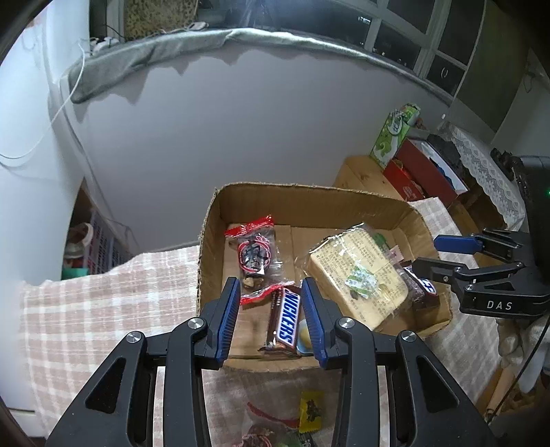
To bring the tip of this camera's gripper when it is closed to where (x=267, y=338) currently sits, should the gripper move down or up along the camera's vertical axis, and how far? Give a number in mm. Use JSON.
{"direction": "down", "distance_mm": 59}

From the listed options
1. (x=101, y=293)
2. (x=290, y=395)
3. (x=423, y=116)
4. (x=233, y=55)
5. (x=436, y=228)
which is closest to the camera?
(x=290, y=395)

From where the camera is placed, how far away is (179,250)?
0.765 feet

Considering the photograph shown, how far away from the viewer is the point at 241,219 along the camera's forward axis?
24.4 cm

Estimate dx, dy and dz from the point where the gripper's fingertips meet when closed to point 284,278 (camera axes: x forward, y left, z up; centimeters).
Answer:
(7.9, -1.4, -1.5)

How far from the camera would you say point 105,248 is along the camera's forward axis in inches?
22.91

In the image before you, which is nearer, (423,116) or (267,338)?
(267,338)

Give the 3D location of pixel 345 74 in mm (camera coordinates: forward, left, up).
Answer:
(483, -224, 461)

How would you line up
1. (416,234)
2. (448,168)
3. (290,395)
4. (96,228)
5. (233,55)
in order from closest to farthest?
(290,395), (416,234), (233,55), (96,228), (448,168)

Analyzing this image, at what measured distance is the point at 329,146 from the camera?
2.377ft

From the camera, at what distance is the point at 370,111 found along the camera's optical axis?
0.63 metres

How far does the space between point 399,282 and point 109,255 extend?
0.84m

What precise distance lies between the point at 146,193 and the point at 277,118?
0.47m

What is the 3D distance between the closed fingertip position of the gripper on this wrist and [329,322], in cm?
5.5

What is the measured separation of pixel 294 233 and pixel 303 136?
50.6 centimetres

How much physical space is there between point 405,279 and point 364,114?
26.24 inches

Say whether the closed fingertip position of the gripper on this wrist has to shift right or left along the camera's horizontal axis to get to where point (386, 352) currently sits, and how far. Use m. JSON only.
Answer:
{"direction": "right", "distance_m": 0.045}

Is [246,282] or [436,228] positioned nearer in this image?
[246,282]

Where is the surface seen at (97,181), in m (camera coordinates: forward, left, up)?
(0.475, 0.532, 0.144)

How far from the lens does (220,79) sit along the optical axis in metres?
0.41

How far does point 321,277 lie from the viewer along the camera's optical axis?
20.3 cm

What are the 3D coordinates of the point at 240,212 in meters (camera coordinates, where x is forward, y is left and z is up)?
(0.236, 0.034, 0.018)

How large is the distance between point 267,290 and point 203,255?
68mm

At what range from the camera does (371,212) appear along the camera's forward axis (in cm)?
25.1

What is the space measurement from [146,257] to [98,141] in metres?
0.44

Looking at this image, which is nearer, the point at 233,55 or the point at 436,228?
the point at 436,228

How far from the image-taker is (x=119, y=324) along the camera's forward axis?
16.6cm
